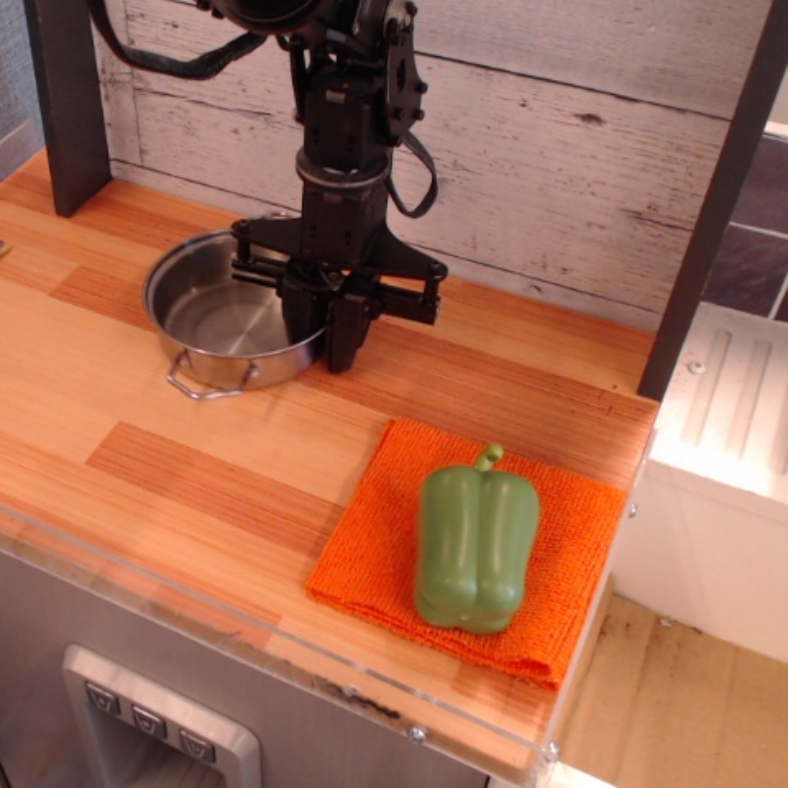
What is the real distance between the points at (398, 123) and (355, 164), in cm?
2.4
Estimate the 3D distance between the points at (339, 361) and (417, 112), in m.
0.122
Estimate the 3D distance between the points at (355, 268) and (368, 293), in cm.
1.5
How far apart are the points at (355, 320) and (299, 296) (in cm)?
2.8
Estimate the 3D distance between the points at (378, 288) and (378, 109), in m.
0.088
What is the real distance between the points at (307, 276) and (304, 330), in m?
0.026
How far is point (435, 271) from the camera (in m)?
0.443
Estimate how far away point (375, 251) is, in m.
0.454
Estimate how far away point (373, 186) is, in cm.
41.9
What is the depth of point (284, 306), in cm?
47.0
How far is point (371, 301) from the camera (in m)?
0.455
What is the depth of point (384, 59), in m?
0.379
